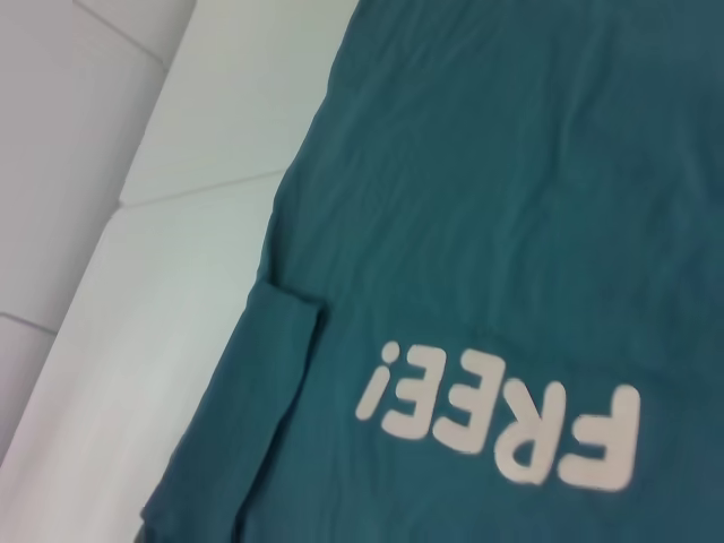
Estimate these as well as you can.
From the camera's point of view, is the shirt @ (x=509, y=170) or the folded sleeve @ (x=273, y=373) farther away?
The folded sleeve
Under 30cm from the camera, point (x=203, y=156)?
No
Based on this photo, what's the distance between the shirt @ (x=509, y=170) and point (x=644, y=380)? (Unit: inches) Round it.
6in
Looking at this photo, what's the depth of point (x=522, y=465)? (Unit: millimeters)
330mm
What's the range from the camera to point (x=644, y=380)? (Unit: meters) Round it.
0.31m
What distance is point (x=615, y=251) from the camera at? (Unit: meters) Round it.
0.34m
